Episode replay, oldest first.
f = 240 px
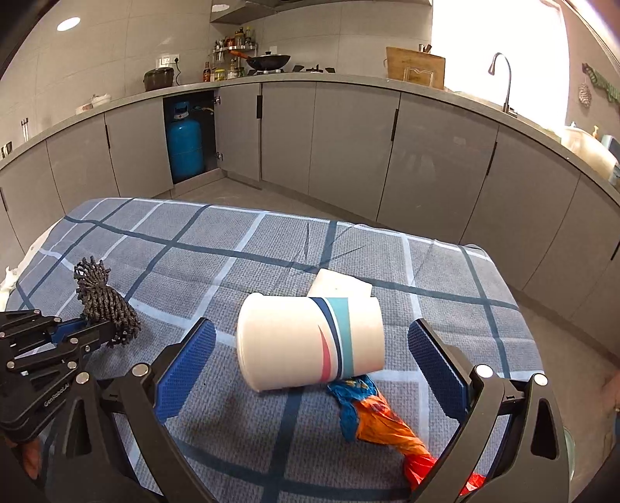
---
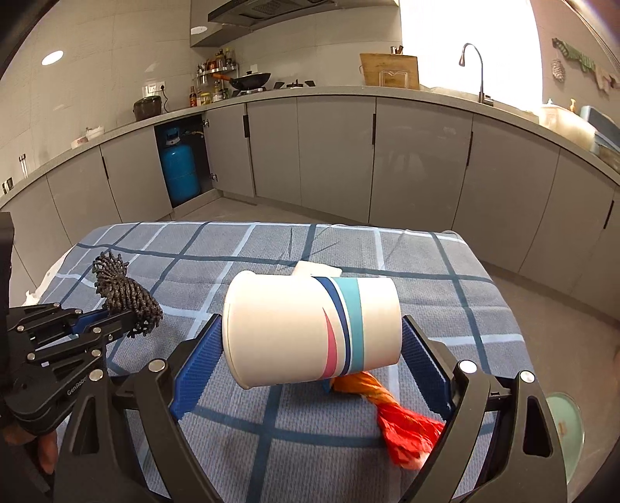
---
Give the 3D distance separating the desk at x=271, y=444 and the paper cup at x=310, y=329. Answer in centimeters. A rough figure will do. The segment joining the desk at x=271, y=444 and the paper cup at x=310, y=329 has a length of 13 cm.
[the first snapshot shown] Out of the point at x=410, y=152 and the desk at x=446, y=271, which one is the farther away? Looking at the point at x=410, y=152 and the desk at x=446, y=271, the one further back is the point at x=410, y=152.
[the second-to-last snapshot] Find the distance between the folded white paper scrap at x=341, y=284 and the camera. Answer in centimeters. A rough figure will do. The folded white paper scrap at x=341, y=284 sits 21 cm from the camera.
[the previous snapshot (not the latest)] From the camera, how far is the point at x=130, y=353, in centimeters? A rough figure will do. The distance from the camera to the point at x=130, y=353 is 16 cm.
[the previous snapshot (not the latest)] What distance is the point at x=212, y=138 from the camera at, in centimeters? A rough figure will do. The z-distance from the camera to the point at x=212, y=138 is 161 cm.
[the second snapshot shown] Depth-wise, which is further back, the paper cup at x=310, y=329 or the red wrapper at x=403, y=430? Checking the paper cup at x=310, y=329 against the red wrapper at x=403, y=430, the farther from the camera turns out to be the red wrapper.
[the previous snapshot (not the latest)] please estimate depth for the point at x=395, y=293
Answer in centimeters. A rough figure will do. The distance between the lens and the point at x=395, y=293 is 24 cm.
